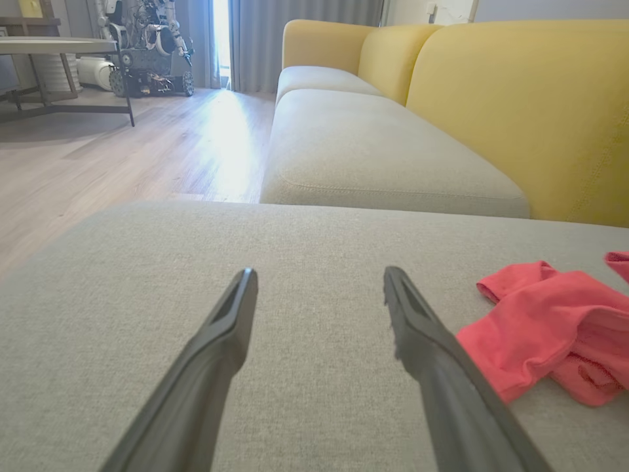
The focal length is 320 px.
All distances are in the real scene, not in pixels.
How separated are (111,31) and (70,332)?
3.628 m

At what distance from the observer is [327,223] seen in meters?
0.400

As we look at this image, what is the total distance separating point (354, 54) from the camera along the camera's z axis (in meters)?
2.573

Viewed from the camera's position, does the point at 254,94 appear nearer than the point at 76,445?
No

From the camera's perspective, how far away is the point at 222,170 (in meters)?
1.550

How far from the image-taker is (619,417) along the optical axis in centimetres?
19.6

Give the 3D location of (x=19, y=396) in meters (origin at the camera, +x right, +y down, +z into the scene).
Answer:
(-0.185, 0.101, 0.189)

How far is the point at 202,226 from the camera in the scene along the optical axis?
0.377m

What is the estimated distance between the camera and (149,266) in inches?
11.94

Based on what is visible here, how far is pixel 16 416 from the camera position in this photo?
0.179 meters

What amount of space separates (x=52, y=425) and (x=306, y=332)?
6.47 inches

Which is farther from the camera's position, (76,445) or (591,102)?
(591,102)

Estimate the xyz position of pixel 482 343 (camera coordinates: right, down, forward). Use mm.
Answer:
(119, 76, 220)

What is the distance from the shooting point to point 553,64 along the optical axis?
2.233 feet

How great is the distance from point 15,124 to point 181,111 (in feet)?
3.343

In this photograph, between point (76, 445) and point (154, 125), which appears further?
point (154, 125)

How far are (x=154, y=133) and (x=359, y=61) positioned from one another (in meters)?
1.655
